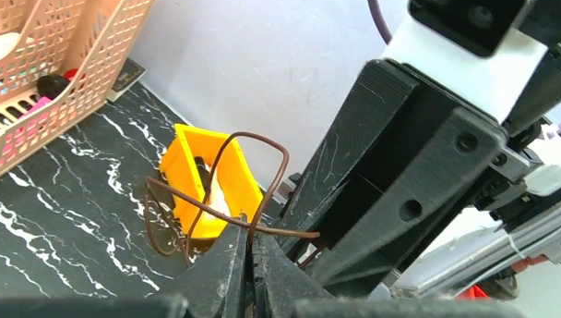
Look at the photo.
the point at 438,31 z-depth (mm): 171
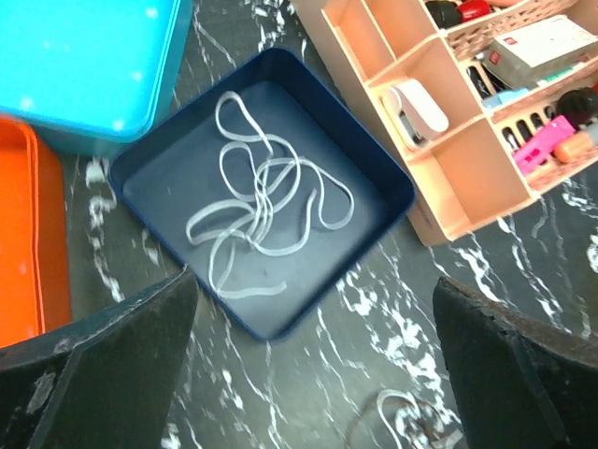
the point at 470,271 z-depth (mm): 400
